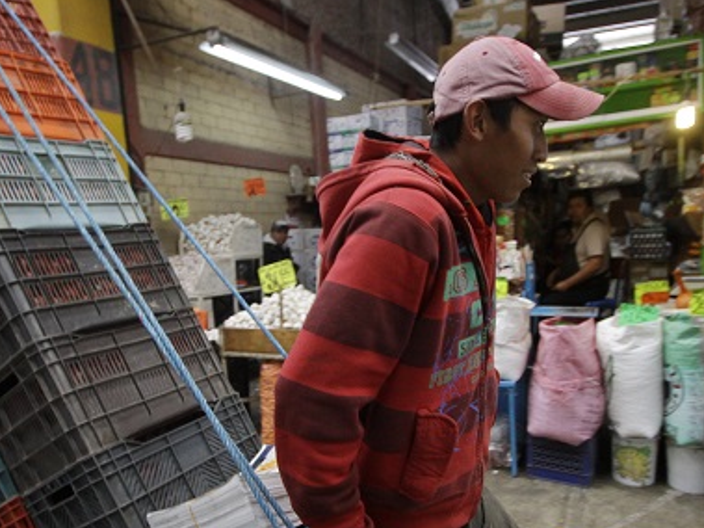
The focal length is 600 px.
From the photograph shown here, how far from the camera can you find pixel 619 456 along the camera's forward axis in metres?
3.94

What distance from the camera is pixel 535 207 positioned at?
311 inches

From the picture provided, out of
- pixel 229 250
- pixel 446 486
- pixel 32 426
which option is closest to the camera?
pixel 446 486

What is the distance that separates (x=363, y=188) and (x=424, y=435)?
501mm

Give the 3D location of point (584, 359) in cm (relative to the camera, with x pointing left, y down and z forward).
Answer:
(-146, 62, 384)

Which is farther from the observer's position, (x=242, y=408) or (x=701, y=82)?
(x=701, y=82)

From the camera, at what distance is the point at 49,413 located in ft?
5.30

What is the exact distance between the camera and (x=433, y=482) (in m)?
1.19

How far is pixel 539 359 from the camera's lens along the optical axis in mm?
4028

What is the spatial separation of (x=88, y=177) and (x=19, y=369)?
2.54 ft

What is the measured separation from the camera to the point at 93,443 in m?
1.60

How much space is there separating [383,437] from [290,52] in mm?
11244

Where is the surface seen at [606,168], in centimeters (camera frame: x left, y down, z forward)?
(-331, -122, 823)

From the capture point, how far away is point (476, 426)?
4.54 feet

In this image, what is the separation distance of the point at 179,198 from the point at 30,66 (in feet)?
21.0

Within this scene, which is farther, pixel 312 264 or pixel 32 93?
pixel 312 264

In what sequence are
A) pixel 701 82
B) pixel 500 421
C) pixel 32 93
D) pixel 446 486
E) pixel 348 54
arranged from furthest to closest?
pixel 348 54, pixel 701 82, pixel 500 421, pixel 32 93, pixel 446 486

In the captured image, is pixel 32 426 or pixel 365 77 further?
pixel 365 77

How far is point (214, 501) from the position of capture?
154 centimetres

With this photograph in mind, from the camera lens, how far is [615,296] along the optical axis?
22.1 ft

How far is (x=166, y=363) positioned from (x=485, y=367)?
3.62 ft

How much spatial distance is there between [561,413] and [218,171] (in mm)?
7027

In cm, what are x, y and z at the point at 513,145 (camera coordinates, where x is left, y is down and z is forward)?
(-34, -24, 132)
